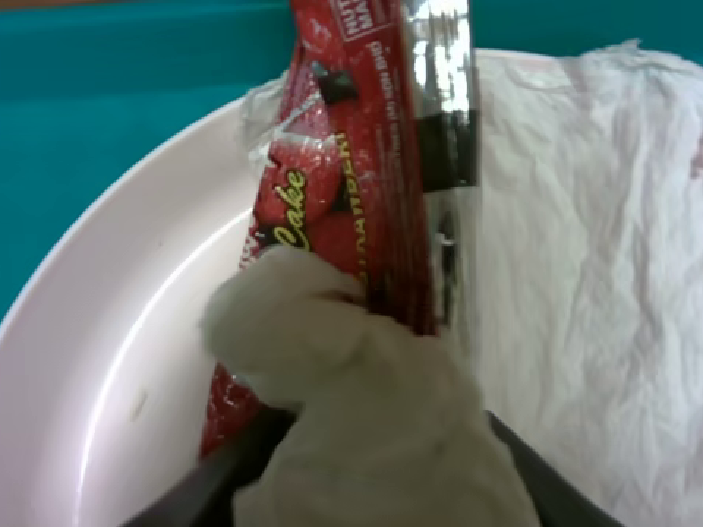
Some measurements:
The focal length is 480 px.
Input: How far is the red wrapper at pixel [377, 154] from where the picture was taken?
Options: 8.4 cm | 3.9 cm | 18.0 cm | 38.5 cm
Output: 8.4 cm
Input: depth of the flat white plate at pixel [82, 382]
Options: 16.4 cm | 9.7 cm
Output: 9.7 cm
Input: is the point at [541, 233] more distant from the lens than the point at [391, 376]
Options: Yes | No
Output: Yes
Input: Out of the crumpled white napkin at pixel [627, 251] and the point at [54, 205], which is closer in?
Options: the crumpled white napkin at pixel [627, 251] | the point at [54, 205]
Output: the crumpled white napkin at pixel [627, 251]
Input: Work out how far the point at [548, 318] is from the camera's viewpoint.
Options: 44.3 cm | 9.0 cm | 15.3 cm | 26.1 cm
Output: 9.0 cm
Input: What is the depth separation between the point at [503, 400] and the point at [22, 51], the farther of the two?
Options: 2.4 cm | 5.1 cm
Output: 2.4 cm
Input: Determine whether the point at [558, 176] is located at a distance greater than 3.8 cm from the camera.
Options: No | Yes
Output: Yes
